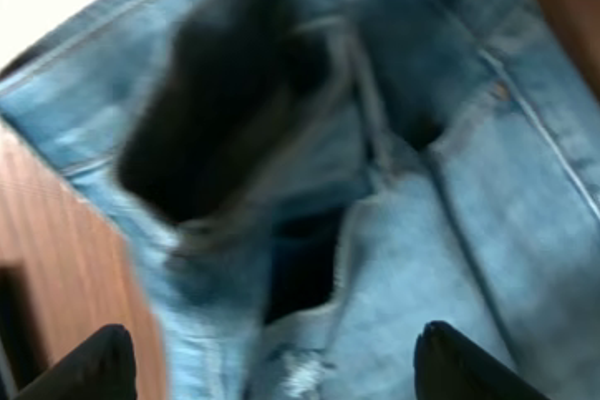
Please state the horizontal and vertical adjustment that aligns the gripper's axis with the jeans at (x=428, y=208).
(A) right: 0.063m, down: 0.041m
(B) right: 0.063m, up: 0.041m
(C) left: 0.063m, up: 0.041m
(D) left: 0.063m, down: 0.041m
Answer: A
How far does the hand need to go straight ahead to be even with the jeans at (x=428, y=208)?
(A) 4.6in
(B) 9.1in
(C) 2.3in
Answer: A
